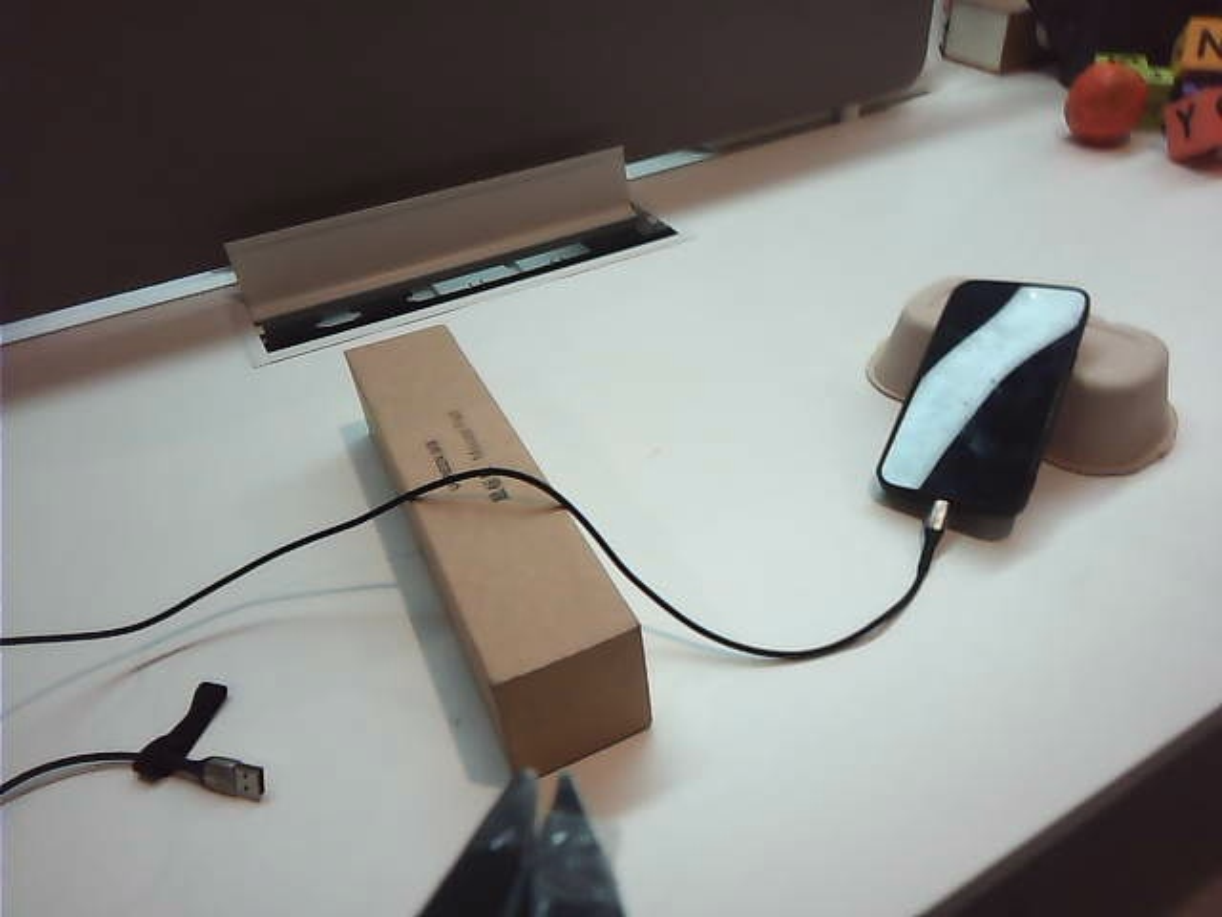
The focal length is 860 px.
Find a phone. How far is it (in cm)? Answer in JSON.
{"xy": [969, 434], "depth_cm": 49.6}
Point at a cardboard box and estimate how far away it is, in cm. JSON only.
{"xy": [548, 631], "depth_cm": 35.8}
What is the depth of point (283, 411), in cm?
61.6
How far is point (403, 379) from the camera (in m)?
0.515
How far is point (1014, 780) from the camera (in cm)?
36.9
